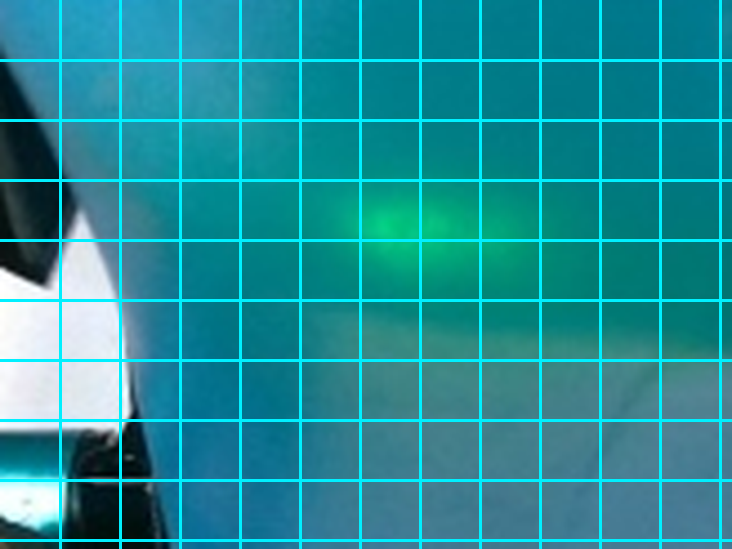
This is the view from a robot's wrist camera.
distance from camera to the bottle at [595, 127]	4.2 cm.
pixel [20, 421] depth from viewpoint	28.3 cm.
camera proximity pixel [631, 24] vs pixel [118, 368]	Pixel [631, 24].
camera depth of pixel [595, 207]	4.2 cm.
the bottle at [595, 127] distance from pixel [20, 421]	27.1 cm.
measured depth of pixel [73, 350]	29.8 cm.
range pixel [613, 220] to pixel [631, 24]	0.8 cm.
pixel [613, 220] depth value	4.2 cm.
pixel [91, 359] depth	29.6 cm.
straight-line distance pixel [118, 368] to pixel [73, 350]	1.6 cm.
